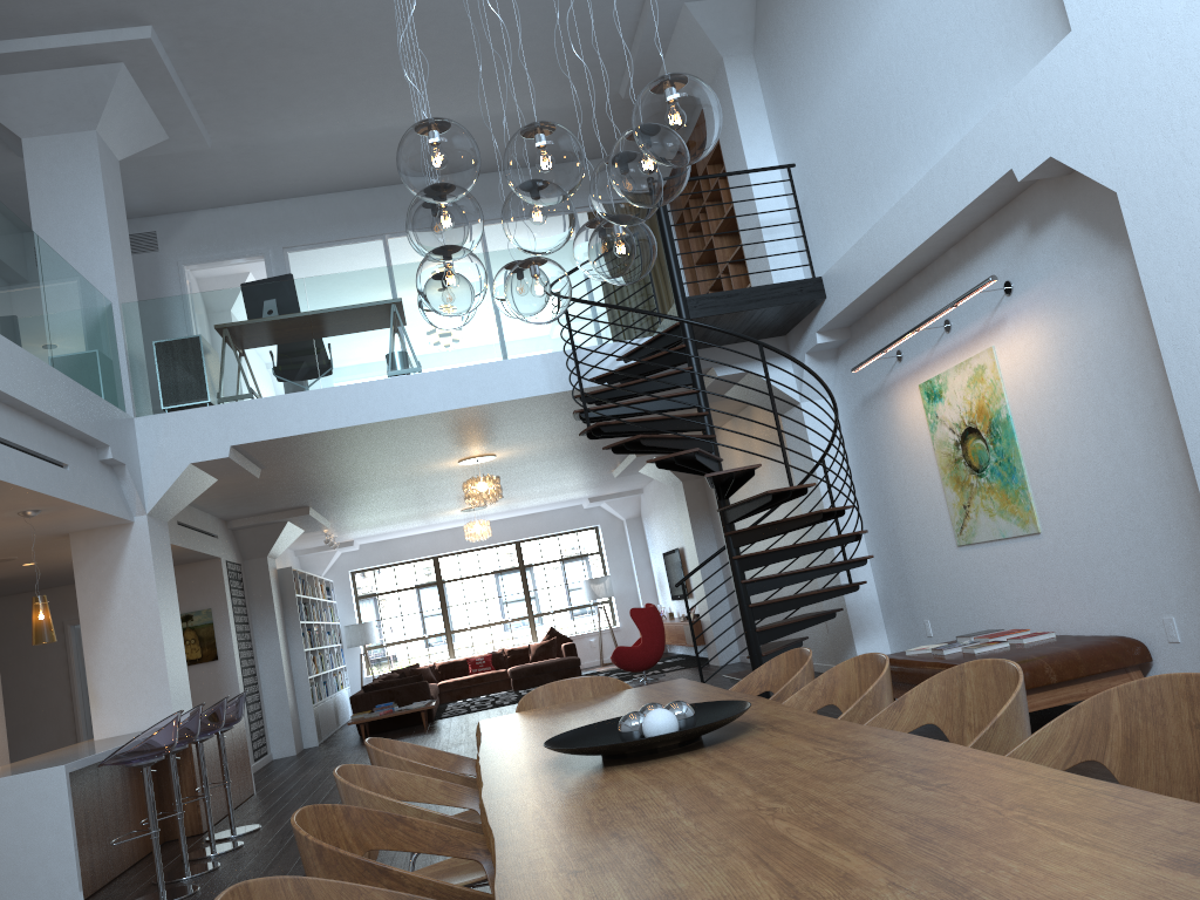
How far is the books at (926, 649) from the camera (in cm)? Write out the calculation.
Edges: (905, 650), (946, 645)
Actual size ≈ 26.6 cm
Size in the image = √((946 - 905)² + (650 - 645)²) = 41 px
Focal length ≈ 1040 px
Depth = focal length × actual size / size in the image = 1040 × 26.6 / 41 = 674.7 cm
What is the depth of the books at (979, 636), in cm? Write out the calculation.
Edges: (956, 640), (1003, 630)
Actual size ≈ 31.7 cm
Size in the image = √((1003 - 956)² + (640 - 630)²) = 48 px
Depth = focal length × actual size / size in the image = 1040 × 31.7 / 48 = 686.8 cm
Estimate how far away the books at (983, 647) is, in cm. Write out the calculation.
Edges: (962, 650), (1010, 645)
Actual size ≈ 28.5 cm
Size in the image = √((1010 - 962)² + (650 - 645)²) = 48 px
Depth = focal length × actual size / size in the image = 1040 × 28.5 / 48 = 617.5 cm
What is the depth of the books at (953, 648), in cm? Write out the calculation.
Edges: (932, 653), (970, 644)
Actual size ≈ 24.1 cm
Size in the image = √((970 - 932)² + (653 - 644)²) = 39 px
Depth = focal length × actual size / size in the image = 1040 × 24.1 / 39 = 642.7 cm
